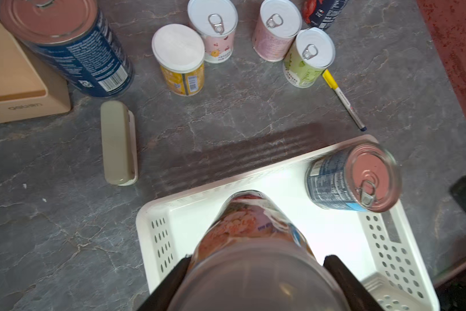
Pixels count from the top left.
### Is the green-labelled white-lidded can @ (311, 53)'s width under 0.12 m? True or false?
true

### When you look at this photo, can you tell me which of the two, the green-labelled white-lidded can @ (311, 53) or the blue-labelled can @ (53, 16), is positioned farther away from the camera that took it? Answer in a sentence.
The green-labelled white-lidded can is further.

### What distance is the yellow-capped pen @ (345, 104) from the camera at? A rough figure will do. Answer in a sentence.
It's 0.40 m away.

